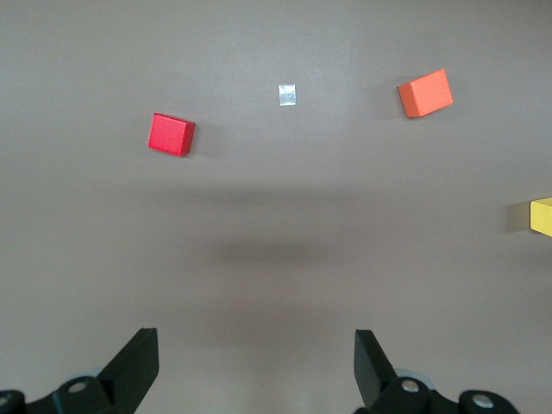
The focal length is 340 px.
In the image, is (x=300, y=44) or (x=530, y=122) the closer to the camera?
(x=300, y=44)

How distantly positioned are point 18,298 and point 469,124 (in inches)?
31.61

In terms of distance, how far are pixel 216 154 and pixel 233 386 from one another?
0.431m

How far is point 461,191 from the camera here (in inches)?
21.33

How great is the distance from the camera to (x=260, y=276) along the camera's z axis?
57.1 cm

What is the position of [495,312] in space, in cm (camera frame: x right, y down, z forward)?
(39.0, 18.3, 59.6)

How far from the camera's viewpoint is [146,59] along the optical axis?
0.486m

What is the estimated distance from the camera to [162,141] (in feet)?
1.545

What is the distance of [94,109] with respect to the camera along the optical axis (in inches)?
19.76

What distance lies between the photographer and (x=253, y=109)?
50.6 centimetres

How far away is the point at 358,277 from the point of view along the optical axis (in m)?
0.575

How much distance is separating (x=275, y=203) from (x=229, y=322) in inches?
9.08

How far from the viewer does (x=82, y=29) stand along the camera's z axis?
475 mm

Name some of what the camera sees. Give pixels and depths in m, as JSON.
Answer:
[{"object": "orange cube", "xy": [425, 92], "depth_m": 0.458}, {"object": "red cube", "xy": [171, 133], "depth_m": 0.468}]

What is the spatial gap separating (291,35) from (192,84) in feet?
0.531

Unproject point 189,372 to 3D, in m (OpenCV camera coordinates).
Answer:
(-0.166, 0.299, 0.615)

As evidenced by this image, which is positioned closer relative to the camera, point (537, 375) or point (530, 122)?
point (530, 122)
